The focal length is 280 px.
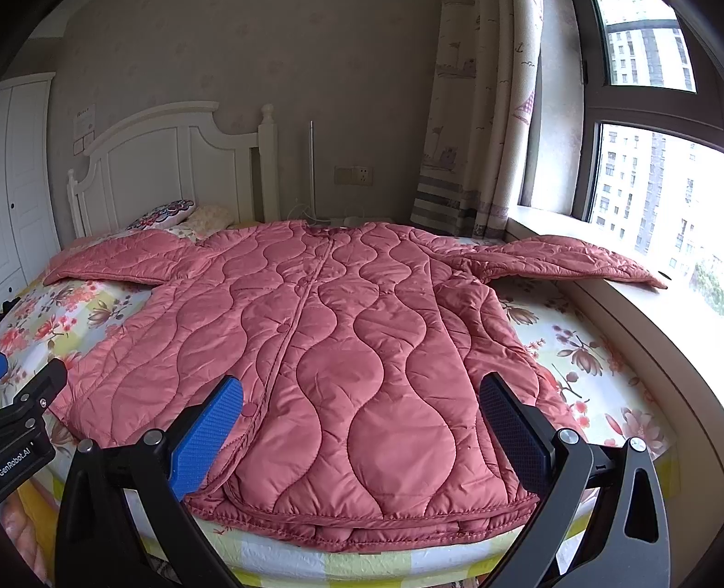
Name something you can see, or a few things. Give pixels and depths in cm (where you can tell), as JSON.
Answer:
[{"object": "pink quilted coat", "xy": [342, 358], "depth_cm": 25.4}, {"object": "window sill", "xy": [636, 312]}]

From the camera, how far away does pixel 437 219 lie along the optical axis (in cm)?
100.3

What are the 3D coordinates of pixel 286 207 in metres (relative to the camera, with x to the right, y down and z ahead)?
(-0.366, -0.418, 1.289)

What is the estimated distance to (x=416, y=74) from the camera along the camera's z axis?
0.98 m

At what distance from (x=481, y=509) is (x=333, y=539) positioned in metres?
0.10

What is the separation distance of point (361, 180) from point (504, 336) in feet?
3.76

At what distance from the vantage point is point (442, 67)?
2.578ft

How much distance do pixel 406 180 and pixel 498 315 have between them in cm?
111.8

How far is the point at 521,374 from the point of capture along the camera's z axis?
0.775ft

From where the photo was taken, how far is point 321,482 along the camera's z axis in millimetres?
150

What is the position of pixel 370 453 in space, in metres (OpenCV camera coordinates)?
(0.006, 0.108, 0.170)

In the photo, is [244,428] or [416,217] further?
[416,217]

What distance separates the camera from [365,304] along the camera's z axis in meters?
0.34

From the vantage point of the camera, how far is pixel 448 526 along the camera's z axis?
133mm

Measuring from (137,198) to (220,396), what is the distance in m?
1.67

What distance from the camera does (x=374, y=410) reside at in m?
0.20

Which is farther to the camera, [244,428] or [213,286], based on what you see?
[213,286]

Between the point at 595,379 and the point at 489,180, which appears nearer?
the point at 595,379
